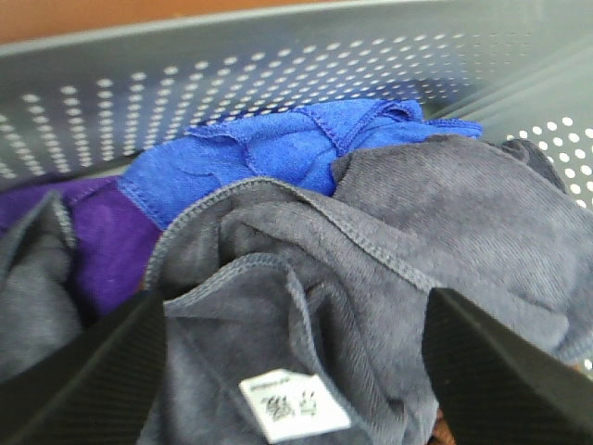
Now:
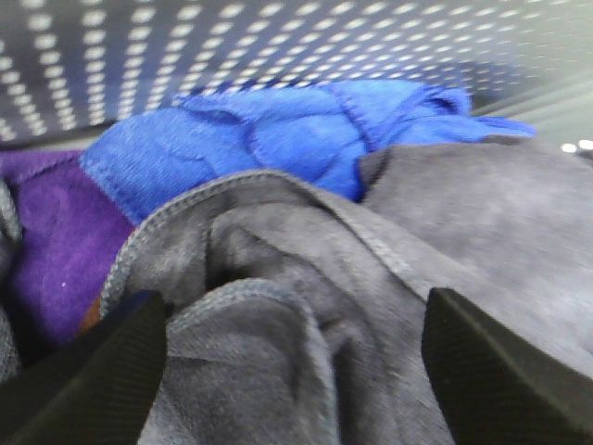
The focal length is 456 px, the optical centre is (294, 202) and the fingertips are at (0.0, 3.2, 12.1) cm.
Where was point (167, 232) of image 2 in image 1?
[187, 231]
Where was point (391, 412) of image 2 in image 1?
[362, 345]
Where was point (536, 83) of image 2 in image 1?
[475, 89]
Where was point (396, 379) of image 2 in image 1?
[364, 321]
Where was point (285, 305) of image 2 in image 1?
[277, 269]
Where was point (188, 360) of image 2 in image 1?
[211, 320]
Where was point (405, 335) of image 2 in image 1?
[368, 287]
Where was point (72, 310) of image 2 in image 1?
[120, 300]
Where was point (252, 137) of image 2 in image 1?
[247, 154]
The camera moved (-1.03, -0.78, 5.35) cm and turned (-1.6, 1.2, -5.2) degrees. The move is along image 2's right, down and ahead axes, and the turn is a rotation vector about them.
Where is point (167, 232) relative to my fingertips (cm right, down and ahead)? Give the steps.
In image 1: (187, 231)
Lens distortion: small
Without the rotation = (187, 231) rotated by (1.6, -1.2, 5.2) degrees = (175, 208)
Parallax in y = 208 − 232 = -24 px
Pixels from centre = 208 − 202 = 6 px
Depth = (focal length × move down − pixels from centre × move ahead) ÷ parallax = (456 × (-0.78) − 6 × 5.35) ÷ (-24) = (-355.68 − 32.1) ÷ (-24) = -387.78 ÷ (-24) = 16.2 cm
Right of the camera = (x − centre x) × depth ÷ focal length = (167 − 294) × 16.2 ÷ 456 = -4.5 cm
Down from the camera = (y − centre y) × depth ÷ focal length = (232 − 202) × 16.2 ÷ 456 = 1.1 cm
Offset = (right, down, depth) − fingertips = (-4.5, 1.1, 16.2) − (0.0, 3.2, 12.1) = (-4.5, -2.1, 4.1) cm
Would the fingertips close on that exact spot? no
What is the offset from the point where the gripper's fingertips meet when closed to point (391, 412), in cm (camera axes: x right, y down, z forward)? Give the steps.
In image 1: (362, 345)
Lens distortion: small
Without the rotation = (362, 345) rotated by (1.6, -1.2, 5.2) degrees = (339, 336)
Parallax in y = 336 − 412 = -76 px
Pixels from centre = 336 − 202 = 134 px
Depth = (focal length × move down − pixels from centre × move ahead) ÷ parallax = (456 × (-0.78) − 134 × 5.35) ÷ (-76) = (-355.68 − 716.9) ÷ (-76) = -1072.58 ÷ (-76) = 14.1 cm
Right of the camera = (x − centre x) × depth ÷ focal length = (391 − 294) × 14.1 ÷ 456 = 3.0 cm
Down from the camera = (y − centre y) × depth ÷ focal length = (412 − 202) × 14.1 ÷ 456 = 6.5 cm
Offset = (right, down, depth) − fingertips = (3.0, 6.5, 14.1) − (0.0, 3.2, 12.1) = (3.0, 3.3, 2.0) cm
Would the fingertips close on that exact spot? no
